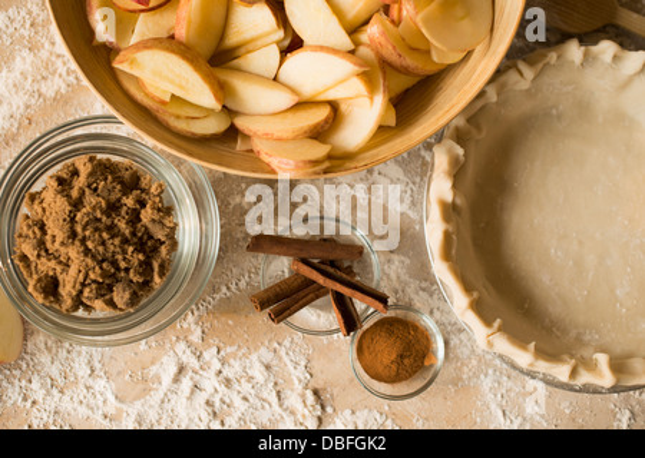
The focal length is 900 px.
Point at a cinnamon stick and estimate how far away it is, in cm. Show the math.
Location: (304, 248)
Endpoints: (248, 244), (361, 254)
Apparent size = √((361 - 248)² + (254 - 244)²) = 113 px
Physical size ≈ 7.9 cm
Distance from the camera = focal length · physical size / apparent size = 900 · 7.9 / 113 = 62.9 cm
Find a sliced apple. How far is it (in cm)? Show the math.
Location: (359, 112)
Endpoints: (338, 156), (380, 60)
Apparent size = √((380 - 338)² + (156 - 60)²) = 105 px
Physical size ≈ 6.4 cm
Distance from the camera = focal length · physical size / apparent size = 900 · 6.4 / 105 = 54.9 cm
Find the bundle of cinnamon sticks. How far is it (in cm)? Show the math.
Location: (316, 279)
Endpoints: (247, 251), (387, 302)
Apparent size = √((387 - 247)² + (302 - 251)²) = 149 px
Physical size ≈ 10.4 cm
Distance from the camera = focal length · physical size / apparent size = 900 · 10.4 / 149 = 62.8 cm
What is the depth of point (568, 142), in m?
0.61
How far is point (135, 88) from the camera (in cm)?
54.6
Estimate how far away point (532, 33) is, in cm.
63.4
